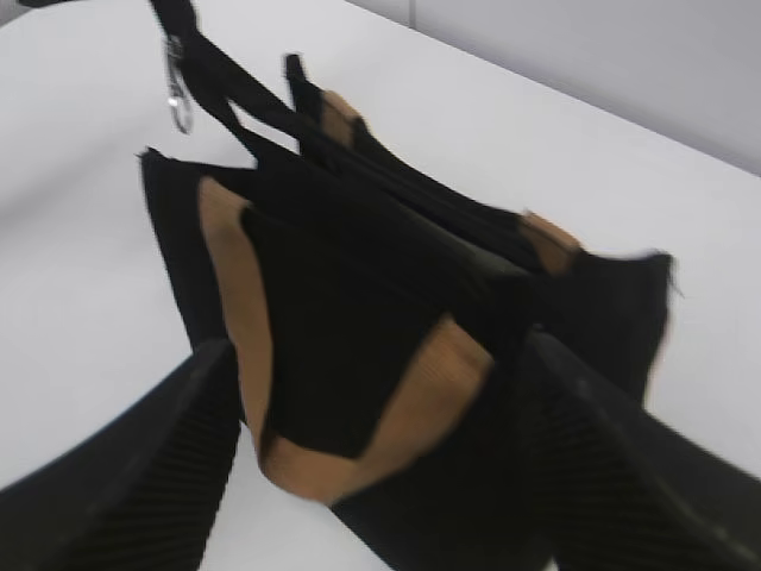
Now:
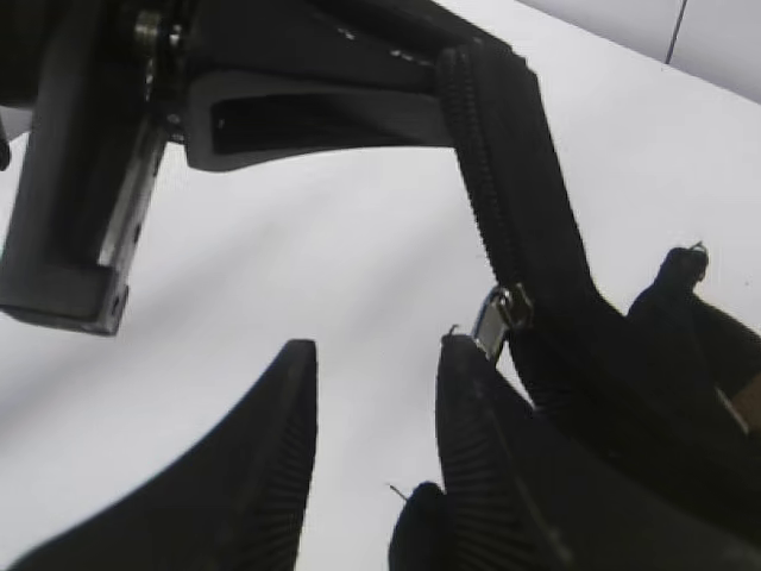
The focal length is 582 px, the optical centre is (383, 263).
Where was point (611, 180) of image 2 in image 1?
[369, 102]
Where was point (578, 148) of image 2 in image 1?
[349, 83]
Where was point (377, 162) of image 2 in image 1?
hidden
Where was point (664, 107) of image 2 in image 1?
[407, 57]
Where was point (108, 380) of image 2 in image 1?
out of view
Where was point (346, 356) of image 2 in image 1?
hidden
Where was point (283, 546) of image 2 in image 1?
on the gripper
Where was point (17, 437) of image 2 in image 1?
out of view
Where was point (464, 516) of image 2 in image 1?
on the gripper
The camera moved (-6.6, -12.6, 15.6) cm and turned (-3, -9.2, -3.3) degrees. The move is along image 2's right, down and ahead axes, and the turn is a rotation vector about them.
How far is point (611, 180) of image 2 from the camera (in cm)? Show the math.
Match in image 1: (369, 102)
Lens distortion: small
Corrected for the turn = (369, 102) rotated by (3, 9.2, 3.3) degrees = (474, 69)
Shift in x = 474 − 611 = -137 px
Pixels from centre = 474 − 383 = 91 px
Depth = (focal length × move right − pixels from centre × move ahead) / shift = (582 × (-6.6) − 91 × 15.6) / (-137) = (-3841.2 − 1419.6) / (-137) = -5260.8 / (-137) = 38.4 cm
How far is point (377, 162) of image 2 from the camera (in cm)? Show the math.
Match in image 1: hidden, so can't triangulate
Depth by eye ≈ 43.3 cm
